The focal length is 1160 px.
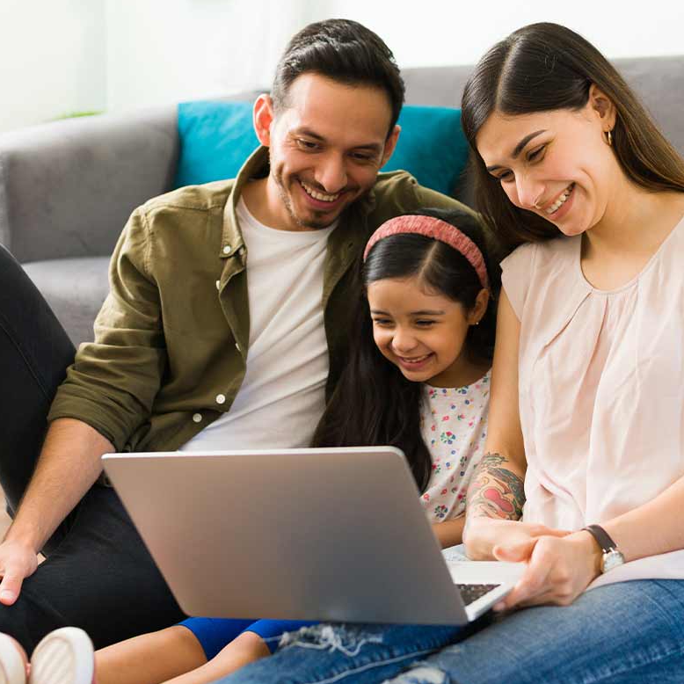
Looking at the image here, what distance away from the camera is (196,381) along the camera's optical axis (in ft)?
5.13

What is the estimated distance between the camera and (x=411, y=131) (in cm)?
212

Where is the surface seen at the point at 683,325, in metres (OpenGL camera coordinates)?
(0.36, 0.02, -1.20)

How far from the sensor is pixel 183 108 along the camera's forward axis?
2.54 m

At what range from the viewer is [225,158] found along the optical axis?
93.8 inches

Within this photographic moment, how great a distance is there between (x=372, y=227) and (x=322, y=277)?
4.0 inches

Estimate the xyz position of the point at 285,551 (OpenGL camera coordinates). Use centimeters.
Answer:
(-5, -19, -105)

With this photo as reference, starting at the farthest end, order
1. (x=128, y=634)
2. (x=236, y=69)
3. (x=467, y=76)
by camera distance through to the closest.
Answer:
(x=236, y=69) > (x=467, y=76) > (x=128, y=634)

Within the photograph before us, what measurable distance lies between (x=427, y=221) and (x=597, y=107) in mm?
308

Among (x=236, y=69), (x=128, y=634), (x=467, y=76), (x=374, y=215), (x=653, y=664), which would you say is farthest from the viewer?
(x=236, y=69)

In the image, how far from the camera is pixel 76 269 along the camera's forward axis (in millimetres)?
2204

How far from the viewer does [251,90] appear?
2657 millimetres

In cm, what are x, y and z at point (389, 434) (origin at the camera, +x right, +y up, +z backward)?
(6, -12, -153)

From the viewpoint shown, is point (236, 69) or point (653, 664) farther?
point (236, 69)

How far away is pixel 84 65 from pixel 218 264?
180cm

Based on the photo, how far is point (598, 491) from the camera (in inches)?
47.5

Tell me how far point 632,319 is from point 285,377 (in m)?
0.52

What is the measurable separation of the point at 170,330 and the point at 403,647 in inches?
25.1

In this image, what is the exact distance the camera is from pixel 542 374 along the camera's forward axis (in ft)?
4.33

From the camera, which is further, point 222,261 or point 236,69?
point 236,69

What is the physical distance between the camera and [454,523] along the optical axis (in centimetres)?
142

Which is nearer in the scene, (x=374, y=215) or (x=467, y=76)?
(x=374, y=215)

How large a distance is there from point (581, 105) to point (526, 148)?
0.26 ft
